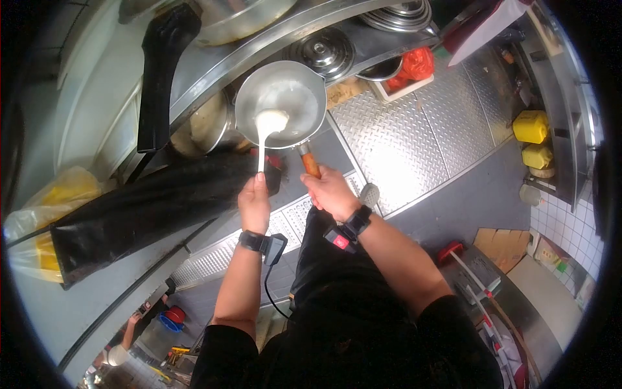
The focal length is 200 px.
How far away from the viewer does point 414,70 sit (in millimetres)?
637

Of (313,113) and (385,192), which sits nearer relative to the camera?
(313,113)

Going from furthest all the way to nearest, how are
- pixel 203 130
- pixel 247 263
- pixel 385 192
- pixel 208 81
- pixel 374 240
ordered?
pixel 385 192
pixel 203 130
pixel 247 263
pixel 374 240
pixel 208 81

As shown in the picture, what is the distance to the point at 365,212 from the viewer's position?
1.132 ft

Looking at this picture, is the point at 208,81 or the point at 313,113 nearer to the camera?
the point at 208,81

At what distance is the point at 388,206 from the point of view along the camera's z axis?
1269 mm

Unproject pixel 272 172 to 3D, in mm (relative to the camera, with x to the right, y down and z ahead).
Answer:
(-176, -100, 1061)

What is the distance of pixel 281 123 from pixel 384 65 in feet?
1.887

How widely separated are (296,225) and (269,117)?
1.081 meters

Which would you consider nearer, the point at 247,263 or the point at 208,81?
the point at 208,81

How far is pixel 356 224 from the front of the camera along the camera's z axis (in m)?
0.340

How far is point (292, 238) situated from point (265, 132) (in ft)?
3.760

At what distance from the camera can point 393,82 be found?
0.747 metres

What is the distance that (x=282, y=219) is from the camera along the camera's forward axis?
139.8 cm

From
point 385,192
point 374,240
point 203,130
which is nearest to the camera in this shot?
point 374,240

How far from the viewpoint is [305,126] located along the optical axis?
471 mm

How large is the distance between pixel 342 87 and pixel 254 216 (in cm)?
87.1

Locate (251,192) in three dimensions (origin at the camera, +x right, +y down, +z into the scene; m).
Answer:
(-0.108, 0.003, 0.389)

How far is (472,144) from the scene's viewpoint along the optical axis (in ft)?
3.344

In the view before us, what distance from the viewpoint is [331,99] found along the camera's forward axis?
976 millimetres

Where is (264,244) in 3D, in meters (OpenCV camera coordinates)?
(-0.084, 0.109, 0.390)

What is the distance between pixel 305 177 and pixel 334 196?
0.249ft

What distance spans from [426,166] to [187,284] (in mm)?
2441
